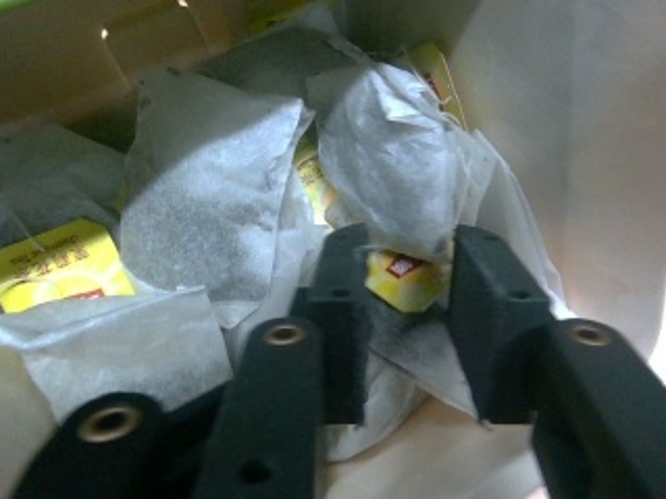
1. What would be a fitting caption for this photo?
A dark two-fingered gripper reaches in among white tea bags with yellow tags.
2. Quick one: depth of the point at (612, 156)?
about 8.2 cm
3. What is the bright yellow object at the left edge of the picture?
It is a yellow paper tag with dark printing on it.
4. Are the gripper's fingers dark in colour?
Yes, they are.
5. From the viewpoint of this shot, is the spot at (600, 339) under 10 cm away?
yes
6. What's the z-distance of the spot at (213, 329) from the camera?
about 10.7 cm
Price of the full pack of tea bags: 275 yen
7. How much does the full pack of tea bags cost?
275 yen
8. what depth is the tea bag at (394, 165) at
about 10.6 cm
